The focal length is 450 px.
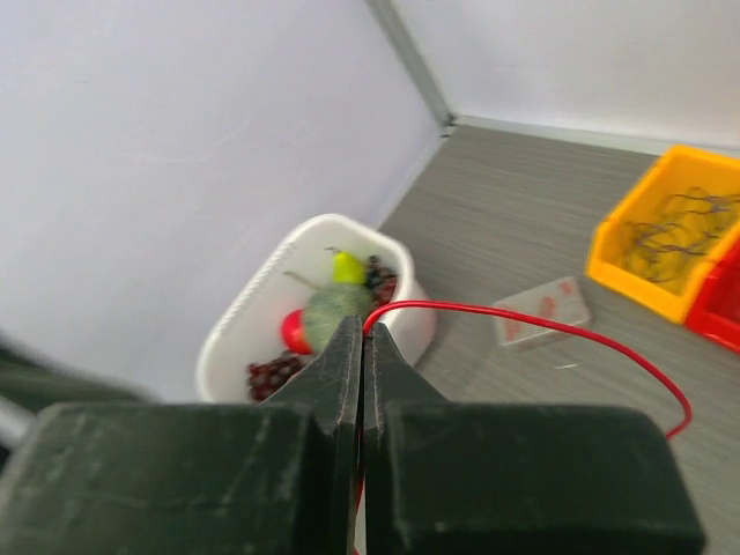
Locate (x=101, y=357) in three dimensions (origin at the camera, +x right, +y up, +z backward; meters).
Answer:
(-0.419, -0.125, -0.695)

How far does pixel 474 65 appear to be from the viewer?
76.8 cm

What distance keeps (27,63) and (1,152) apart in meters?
0.11

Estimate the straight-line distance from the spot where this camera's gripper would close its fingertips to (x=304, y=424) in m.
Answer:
0.11

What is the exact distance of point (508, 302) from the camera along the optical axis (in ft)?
2.00

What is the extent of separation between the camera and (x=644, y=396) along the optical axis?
49.1cm

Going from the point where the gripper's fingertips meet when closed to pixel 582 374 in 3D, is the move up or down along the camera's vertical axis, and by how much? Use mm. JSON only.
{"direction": "down", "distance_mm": 98}

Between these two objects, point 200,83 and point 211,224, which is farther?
point 211,224

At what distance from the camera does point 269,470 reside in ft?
0.11

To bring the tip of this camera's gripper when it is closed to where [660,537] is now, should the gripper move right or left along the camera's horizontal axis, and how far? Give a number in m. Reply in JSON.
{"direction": "right", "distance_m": 0.022}

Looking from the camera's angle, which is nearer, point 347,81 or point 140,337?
point 140,337

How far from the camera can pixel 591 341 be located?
550mm

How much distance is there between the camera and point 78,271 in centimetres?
63.1

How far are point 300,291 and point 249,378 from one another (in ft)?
0.54

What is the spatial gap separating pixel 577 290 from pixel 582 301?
0.02m

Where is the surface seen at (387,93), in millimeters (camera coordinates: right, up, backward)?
(30, 344, -844)

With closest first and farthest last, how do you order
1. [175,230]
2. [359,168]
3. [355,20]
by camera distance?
[175,230]
[355,20]
[359,168]

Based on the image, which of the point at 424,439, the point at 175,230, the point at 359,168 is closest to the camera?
the point at 424,439

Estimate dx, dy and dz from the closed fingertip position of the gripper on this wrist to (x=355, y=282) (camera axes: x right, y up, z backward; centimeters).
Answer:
(-2.3, 0.9, -56.9)

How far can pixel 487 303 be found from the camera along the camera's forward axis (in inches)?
25.80

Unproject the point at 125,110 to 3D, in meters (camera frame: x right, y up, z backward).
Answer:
(-0.328, 0.222, -0.597)

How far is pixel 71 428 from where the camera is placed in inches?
1.31

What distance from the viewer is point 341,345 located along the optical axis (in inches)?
4.62

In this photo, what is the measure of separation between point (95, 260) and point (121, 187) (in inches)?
4.40

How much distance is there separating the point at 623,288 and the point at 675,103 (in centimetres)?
27.0

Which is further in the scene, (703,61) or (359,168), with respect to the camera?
(359,168)

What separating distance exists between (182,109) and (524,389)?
601 mm
